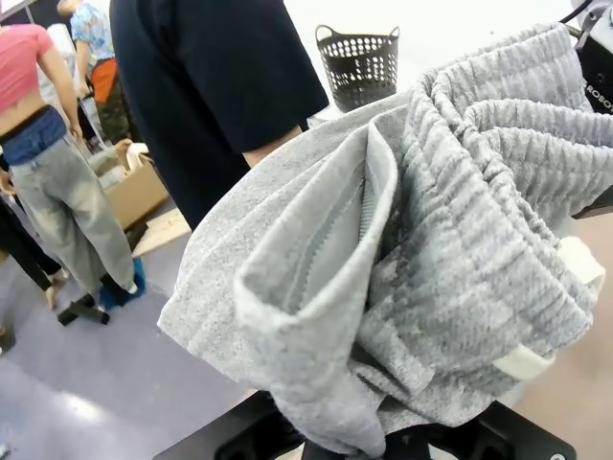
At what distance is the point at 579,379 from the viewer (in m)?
0.341

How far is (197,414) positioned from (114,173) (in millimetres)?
1759

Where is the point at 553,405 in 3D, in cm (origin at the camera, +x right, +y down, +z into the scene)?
(32.5, 22.5, 33.2)

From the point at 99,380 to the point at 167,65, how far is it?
5.519 ft

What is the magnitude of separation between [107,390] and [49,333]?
0.711m

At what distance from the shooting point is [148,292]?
1.785 metres

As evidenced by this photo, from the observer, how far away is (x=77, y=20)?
1760 mm

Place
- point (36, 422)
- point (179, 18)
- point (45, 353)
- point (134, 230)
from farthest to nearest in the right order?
point (134, 230) > point (45, 353) > point (36, 422) > point (179, 18)

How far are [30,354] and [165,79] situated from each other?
2.193 metres

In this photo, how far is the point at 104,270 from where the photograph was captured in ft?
5.905

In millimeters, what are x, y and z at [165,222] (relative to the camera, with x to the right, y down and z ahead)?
(-915, -75, 2135)

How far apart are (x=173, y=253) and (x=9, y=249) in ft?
3.569

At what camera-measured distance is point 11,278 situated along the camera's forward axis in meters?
2.142

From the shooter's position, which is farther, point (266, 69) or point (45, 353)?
point (45, 353)

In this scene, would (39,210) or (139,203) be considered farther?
(139,203)

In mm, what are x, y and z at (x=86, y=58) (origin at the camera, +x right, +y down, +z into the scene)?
(-1703, -1362, 2069)

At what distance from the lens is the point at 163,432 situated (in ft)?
4.011

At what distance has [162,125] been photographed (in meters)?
0.414

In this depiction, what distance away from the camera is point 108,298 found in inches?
70.75

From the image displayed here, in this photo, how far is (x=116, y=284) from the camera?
1.778 m

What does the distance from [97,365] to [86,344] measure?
0.177 meters

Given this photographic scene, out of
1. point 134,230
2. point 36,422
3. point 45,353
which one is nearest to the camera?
point 36,422

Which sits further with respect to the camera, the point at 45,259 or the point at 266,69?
the point at 45,259
